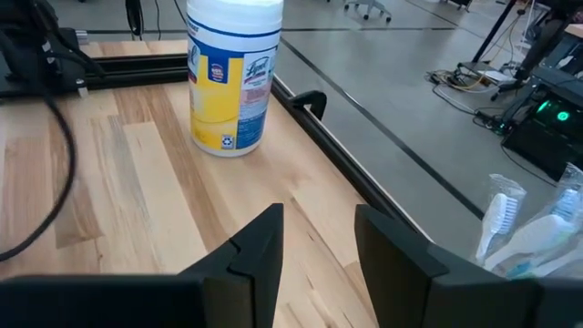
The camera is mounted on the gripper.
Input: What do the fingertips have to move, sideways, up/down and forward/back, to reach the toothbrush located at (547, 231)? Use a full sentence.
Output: My fingers reach the toothbrush located at (547, 231) once I move 17.3 cm right, 6.3 cm down and 8.4 cm forward.
